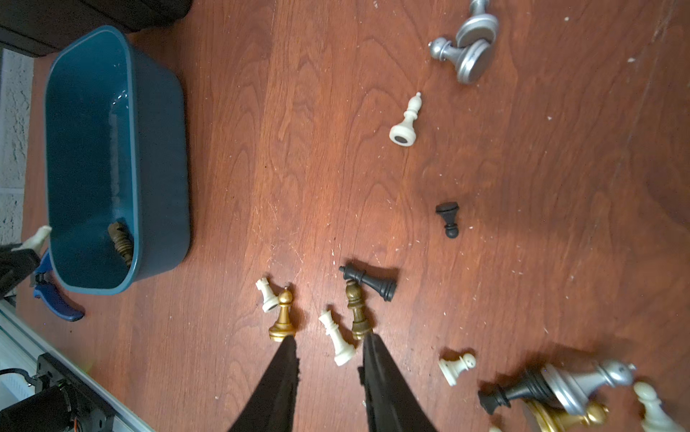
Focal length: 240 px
Q: What's the distance from my viewpoint to the gold pawn at pixel (283, 317)? Round it.
A: Around 22 cm.
Q: Which object has the greater depth, the spot at (299, 160) or the spot at (527, 332)?
A: The spot at (299, 160).
Q: Please tell me whether the spot at (599, 113) or the spot at (152, 79) is farther from the camera.
A: The spot at (152, 79).
Q: Kindly provide the distance between the gold pawn at pixel (283, 317) and the spot at (527, 332). Round it.
A: Around 19 cm.
Q: Depth-wise, the spot at (162, 248) or the spot at (387, 391): which comes first?
A: The spot at (387, 391).
